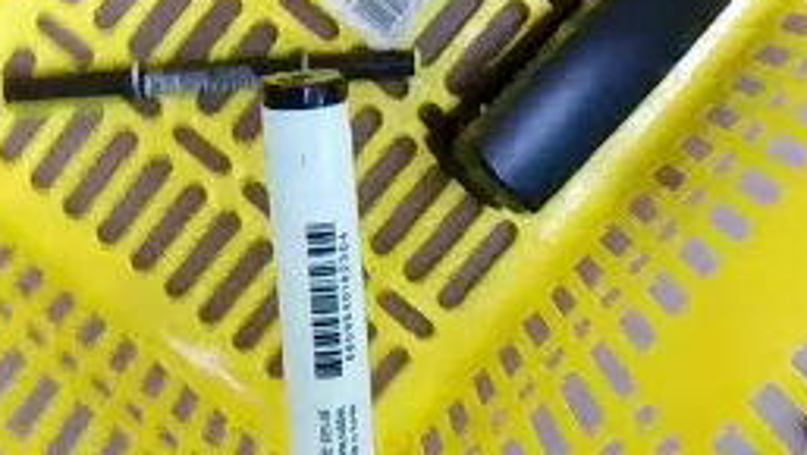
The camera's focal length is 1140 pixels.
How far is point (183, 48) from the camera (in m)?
0.346
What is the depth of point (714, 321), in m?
0.254
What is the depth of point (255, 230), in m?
0.358
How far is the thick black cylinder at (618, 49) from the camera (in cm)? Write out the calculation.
Physical size ≈ 3.0 cm
Endpoints: (575, 9), (656, 84)
Apparent size = sqrt((656 - 575)^2 + (84 - 9)^2) = 110 px
Depth = focal length * physical size / apparent size = 1140 * 3.0 / 110 = 31.1 cm
